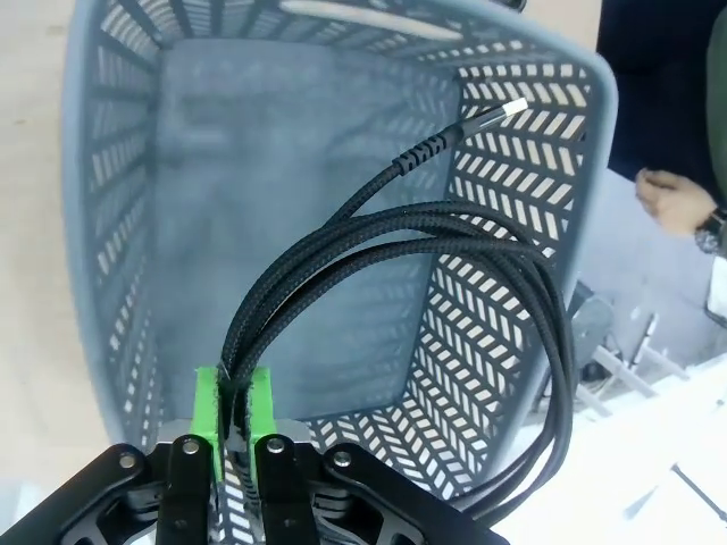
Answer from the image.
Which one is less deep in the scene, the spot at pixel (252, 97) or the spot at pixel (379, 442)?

the spot at pixel (252, 97)

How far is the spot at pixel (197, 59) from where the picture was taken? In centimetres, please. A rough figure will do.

approximately 22 centimeters

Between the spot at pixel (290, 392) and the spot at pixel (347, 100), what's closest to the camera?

the spot at pixel (347, 100)

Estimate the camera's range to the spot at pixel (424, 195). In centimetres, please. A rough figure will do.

approximately 28 centimeters

